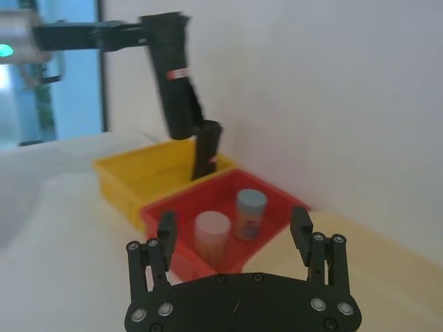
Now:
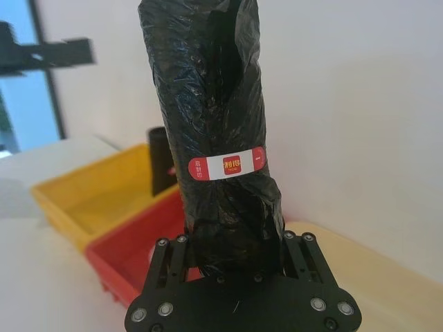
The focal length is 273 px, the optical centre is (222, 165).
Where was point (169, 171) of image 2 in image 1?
[210, 160]
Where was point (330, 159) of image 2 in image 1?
[357, 156]
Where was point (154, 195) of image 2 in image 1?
[193, 179]
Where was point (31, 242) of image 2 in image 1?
[88, 207]
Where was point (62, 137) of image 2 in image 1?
[105, 130]
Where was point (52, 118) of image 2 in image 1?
[98, 114]
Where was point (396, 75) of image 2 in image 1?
[421, 83]
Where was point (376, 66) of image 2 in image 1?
[404, 75]
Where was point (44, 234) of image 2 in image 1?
[98, 202]
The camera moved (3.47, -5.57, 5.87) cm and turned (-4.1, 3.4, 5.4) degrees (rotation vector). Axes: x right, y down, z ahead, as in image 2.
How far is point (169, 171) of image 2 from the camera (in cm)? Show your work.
In image 1: (210, 160)
Lens distortion: small
With the camera's turn undone = (210, 160) rotated by (4.1, -3.4, -5.4) degrees = (192, 142)
Parallax in y = 142 - 171 = -29 px
Pixels from centre = 142 - 165 = -23 px
Depth = (focal length * move down - pixels from centre * move ahead) / parallax = (273 * (-5.57) - (-23) * 5.87) / (-29) = (-1520.61 - (-135.01)) / (-29) = -1385.6 / (-29) = 47.8 cm
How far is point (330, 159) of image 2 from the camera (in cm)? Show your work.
In image 1: (357, 156)
Lens distortion: small
With the camera's turn undone = (357, 156) rotated by (4.1, -3.4, -5.4) degrees = (336, 125)
Parallax in y = 125 - 159 = -34 px
Pixels from centre = 125 - 165 = -40 px
Depth = (focal length * move down - pixels from centre * move ahead) / parallax = (273 * (-5.57) - (-40) * 5.87) / (-34) = (-1520.61 - (-234.8)) / (-34) = -1285.81 / (-34) = 37.8 cm
